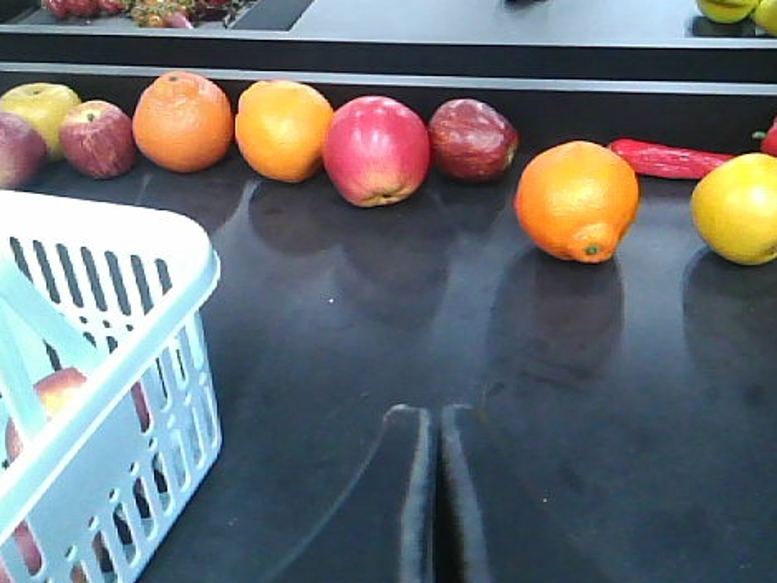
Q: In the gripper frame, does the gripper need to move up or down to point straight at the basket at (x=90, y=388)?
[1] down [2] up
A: 1
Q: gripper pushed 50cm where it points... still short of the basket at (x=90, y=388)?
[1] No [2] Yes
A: 1
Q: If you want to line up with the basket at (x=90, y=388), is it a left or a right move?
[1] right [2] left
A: 2
